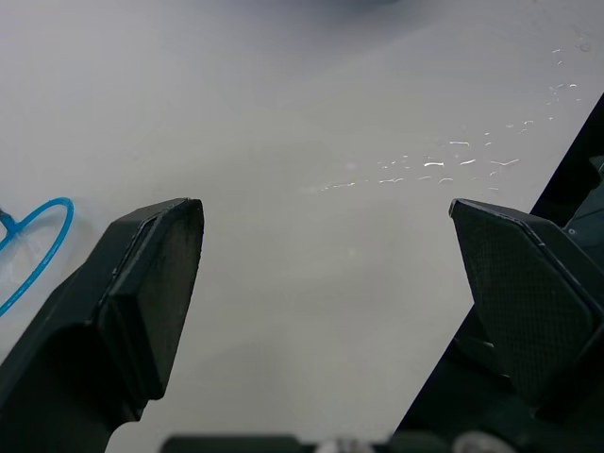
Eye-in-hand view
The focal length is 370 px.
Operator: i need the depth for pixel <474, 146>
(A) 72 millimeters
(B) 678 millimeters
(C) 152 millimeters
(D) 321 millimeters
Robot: C
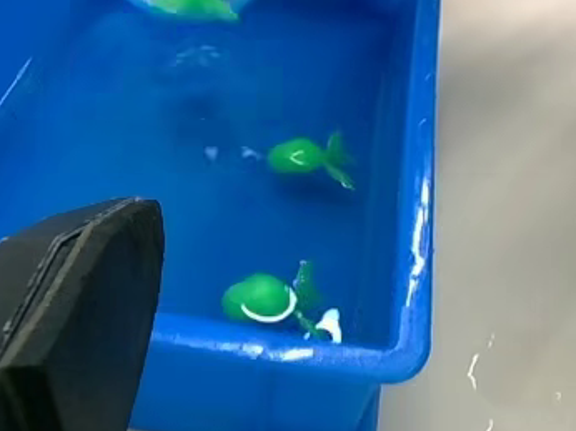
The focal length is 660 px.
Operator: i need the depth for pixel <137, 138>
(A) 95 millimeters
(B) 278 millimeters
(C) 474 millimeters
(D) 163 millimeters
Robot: B
